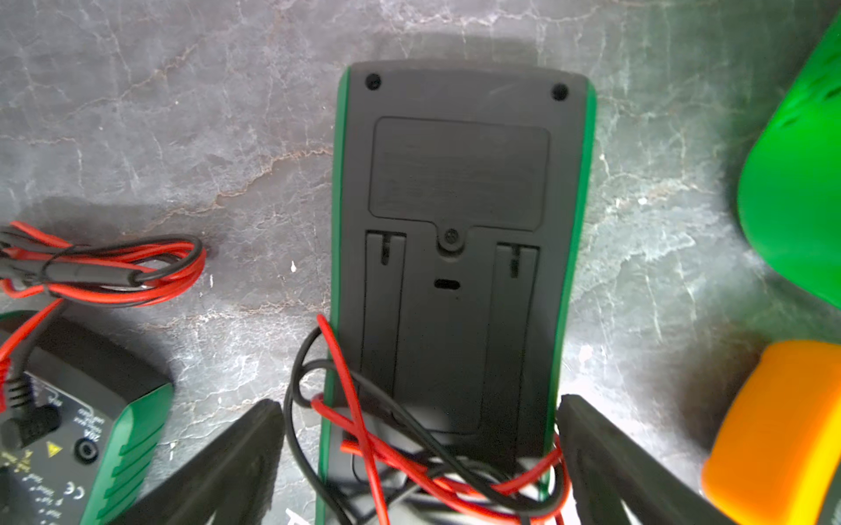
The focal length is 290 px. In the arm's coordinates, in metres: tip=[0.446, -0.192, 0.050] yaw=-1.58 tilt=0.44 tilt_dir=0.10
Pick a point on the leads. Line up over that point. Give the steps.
Leads: at (410, 477)
Spot straight below the gripper: (420, 417)
Gap right in the picture ≈ -0.003 m
Gap up in the picture ≈ -0.015 m
Picture right, in the arm's axes = (cos(yaw), sin(yaw)) = (cos(-1.58), sin(-1.58)) = (-0.009, -1.000)
Picture up, in the arm's axes = (-sin(yaw), cos(yaw)) = (1.000, -0.009)
Move = gap right × picture right + gap up × picture up = -0.003 × (-0.009, -1.000) + (-0.015) × (1.000, -0.009) = (-0.015, 0.003) m
New position = tip + move = (0.446, -0.192) + (-0.015, 0.003) = (0.431, -0.189) m
Length of the move = √((-0.015)² + 0.003²) = 0.015 m
Already lined up (within 0.02 m)? 0.015 < 0.02, so yes
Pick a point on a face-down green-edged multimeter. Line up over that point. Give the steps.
Face-down green-edged multimeter: at (460, 227)
Spot straight below the gripper: (420, 417)
Gap right in the picture ≈ 0.013 m
Gap up in the picture ≈ 0.057 m
Picture right, in the arm's axes = (cos(yaw), sin(yaw)) = (cos(-1.58), sin(-1.58)) = (-0.009, -1.000)
Picture up, in the arm's axes = (-sin(yaw), cos(yaw)) = (1.000, -0.009)
Move = gap right × picture right + gap up × picture up = 0.013 × (-0.009, -1.000) + 0.057 × (1.000, -0.009) = (0.057, -0.014) m
New position = tip + move = (0.446, -0.192) + (0.057, -0.014) = (0.503, -0.206) m
Length of the move = √(0.057² + (-0.014)²) = 0.059 m
Already lined up (within 0.02 m)? 0.059 ≥ 0.02, so no
